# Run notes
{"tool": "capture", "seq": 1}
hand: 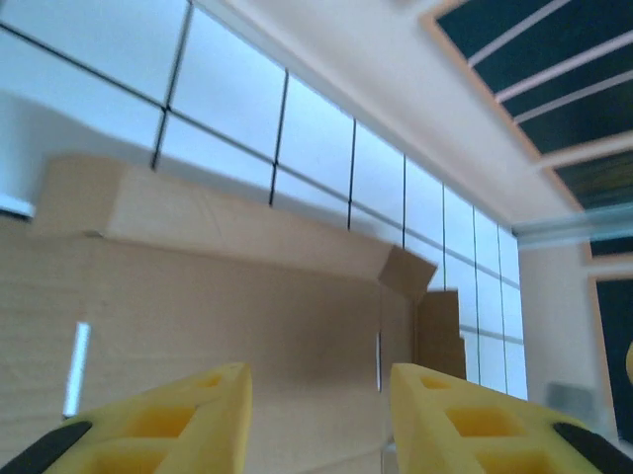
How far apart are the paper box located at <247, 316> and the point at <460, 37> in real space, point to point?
31.8 centimeters

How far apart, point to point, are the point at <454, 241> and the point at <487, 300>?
12.8 centimeters

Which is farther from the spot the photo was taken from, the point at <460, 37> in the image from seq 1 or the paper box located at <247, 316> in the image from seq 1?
the point at <460, 37> in the image from seq 1

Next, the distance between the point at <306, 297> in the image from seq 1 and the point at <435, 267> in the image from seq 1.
15.9 centimeters

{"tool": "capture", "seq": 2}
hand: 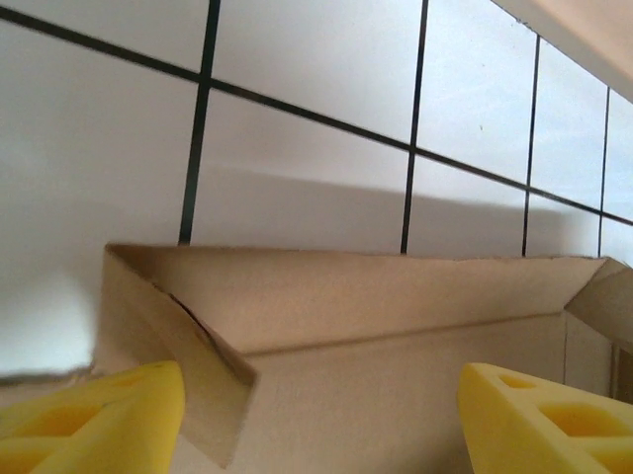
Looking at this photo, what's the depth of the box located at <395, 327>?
18.0 centimeters

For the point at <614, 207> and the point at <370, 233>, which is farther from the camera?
the point at <614, 207>

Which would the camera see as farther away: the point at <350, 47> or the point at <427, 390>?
the point at <427, 390>

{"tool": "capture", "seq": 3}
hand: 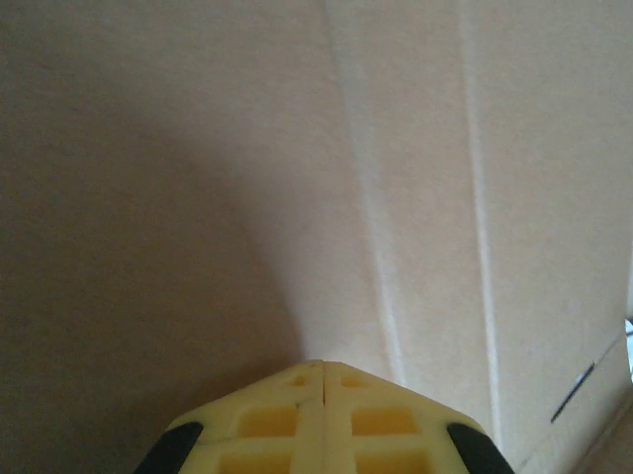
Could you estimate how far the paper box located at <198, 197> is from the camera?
7.9 centimeters

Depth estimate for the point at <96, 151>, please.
6.7 centimeters

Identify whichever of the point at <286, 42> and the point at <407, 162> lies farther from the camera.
the point at <407, 162>

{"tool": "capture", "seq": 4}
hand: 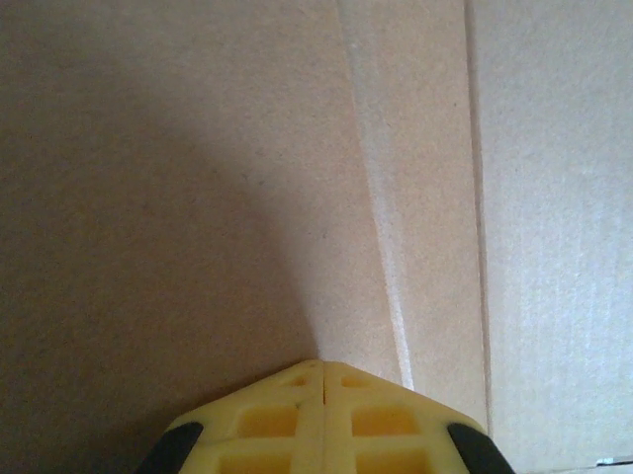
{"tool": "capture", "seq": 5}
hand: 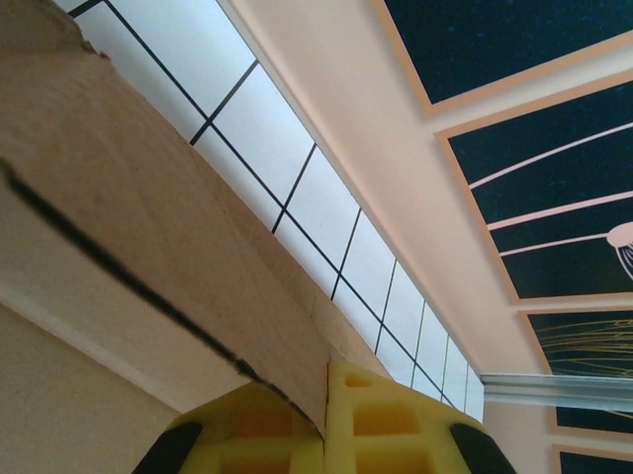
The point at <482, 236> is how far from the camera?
50.3 centimeters

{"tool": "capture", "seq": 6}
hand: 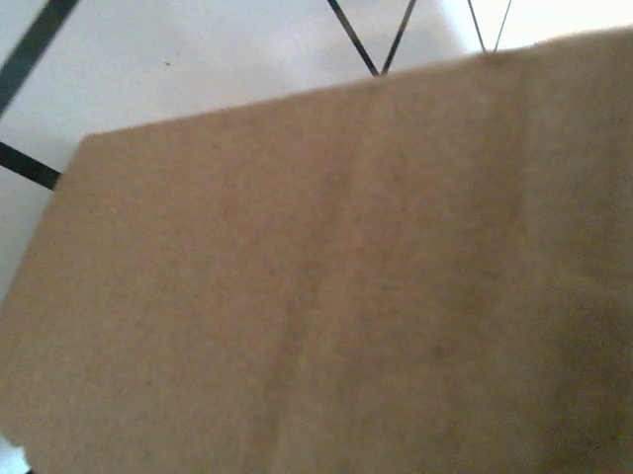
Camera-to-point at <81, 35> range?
8.0 centimeters

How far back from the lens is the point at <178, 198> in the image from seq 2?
13.0 centimeters

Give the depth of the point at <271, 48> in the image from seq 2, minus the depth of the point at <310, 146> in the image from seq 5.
-25.8 centimeters

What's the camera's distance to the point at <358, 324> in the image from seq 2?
16.8 centimeters

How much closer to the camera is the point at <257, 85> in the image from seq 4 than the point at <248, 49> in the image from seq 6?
4.0 centimeters

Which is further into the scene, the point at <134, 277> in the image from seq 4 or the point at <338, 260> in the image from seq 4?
the point at <338, 260> in the image from seq 4

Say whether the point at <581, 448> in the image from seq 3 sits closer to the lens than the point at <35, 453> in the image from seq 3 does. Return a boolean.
false

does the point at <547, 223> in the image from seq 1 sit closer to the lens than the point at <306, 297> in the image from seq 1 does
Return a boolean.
false

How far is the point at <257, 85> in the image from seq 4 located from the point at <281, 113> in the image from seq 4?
0.7 centimeters

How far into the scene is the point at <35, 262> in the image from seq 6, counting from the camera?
7.4 centimeters

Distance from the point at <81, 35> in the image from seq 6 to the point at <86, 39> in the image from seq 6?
0.1 centimeters

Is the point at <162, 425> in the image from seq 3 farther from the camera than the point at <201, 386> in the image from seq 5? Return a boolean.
false

